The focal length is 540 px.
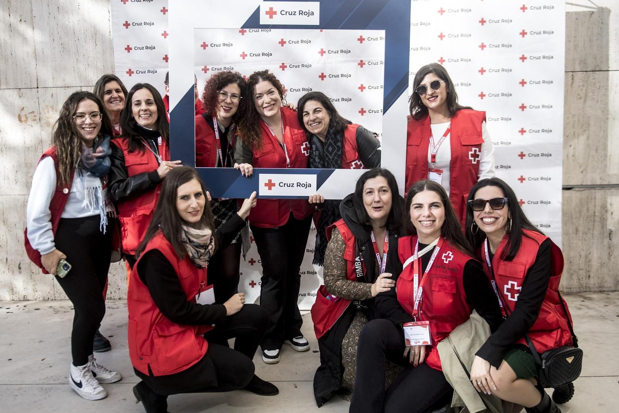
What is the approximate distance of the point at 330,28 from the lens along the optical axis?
3.21 meters

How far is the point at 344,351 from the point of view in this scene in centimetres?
286

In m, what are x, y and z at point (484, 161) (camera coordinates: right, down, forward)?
(1.13, -0.29, 3.54)

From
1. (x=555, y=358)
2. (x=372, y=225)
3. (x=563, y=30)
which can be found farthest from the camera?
(x=563, y=30)

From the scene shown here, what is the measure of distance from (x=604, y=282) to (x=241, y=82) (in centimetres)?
351

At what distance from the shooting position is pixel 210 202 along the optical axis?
10.6ft

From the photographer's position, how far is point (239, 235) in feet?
11.3

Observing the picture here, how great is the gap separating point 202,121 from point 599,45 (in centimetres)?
324

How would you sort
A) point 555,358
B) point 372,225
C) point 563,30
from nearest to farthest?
point 555,358 < point 372,225 < point 563,30

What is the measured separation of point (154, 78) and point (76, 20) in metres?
0.92

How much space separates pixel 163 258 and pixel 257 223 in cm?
104

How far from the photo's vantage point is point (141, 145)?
3.15m

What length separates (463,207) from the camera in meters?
3.52

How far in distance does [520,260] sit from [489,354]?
440 mm

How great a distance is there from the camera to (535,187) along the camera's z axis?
4.14 meters

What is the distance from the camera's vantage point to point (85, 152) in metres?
2.91

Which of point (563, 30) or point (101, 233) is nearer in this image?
point (101, 233)

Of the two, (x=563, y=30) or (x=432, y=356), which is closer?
(x=432, y=356)

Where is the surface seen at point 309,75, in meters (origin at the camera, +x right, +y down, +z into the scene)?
(0.00, -0.86, 3.56)

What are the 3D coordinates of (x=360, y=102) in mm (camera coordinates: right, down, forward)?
(346, -715, 3708)

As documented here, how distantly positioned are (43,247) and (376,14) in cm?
225

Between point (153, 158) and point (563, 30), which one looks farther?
point (563, 30)

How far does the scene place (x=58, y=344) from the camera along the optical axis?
3.68m
